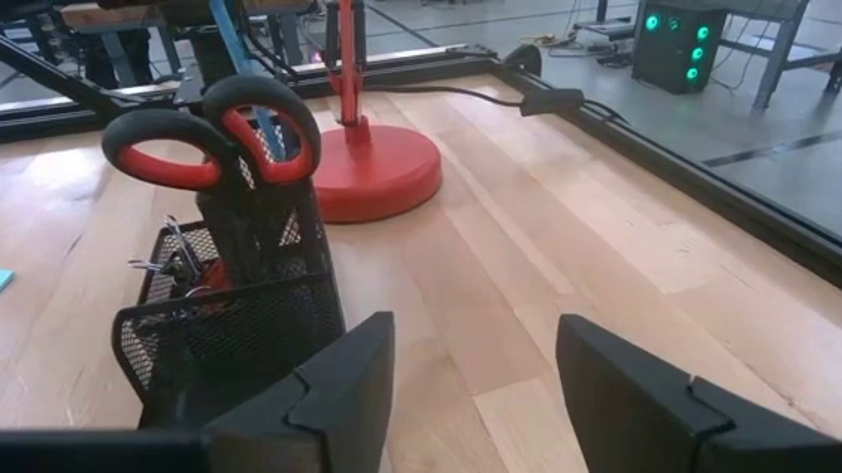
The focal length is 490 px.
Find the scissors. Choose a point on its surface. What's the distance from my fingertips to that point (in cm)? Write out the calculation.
Where the fingertips would meet: at (478, 349), depth: about 10.9 cm
Scissors: at (218, 133), depth: about 17.8 cm
Forward = object depth - fingertip depth = 17.8 - 10.9 = 6.9 cm
Right of the fingertips: about -8.9 cm
Down from the fingertips: about -6.8 cm
Total distance = sqrt(forward^2 + right^2 + down^2) = sqrt(6.9^2 + (-8.9)^2 + (-6.8)^2) = 13.2 cm
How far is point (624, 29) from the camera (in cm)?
348.6
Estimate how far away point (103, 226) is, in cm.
40.0
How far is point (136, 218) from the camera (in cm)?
40.9
